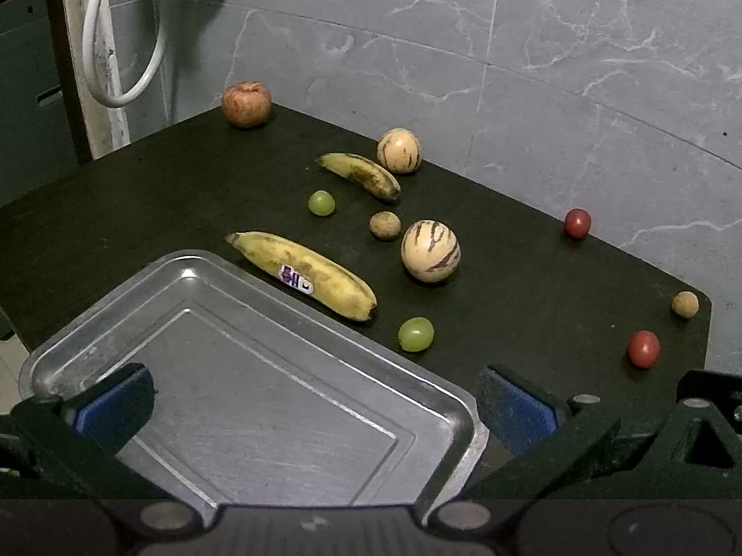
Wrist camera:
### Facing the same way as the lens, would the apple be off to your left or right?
left

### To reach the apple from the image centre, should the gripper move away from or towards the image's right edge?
away from

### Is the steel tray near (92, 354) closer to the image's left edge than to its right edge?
yes

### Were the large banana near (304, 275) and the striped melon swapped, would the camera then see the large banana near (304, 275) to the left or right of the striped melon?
right

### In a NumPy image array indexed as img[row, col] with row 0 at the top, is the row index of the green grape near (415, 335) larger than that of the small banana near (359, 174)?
yes

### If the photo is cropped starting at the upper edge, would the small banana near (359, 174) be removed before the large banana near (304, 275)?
yes

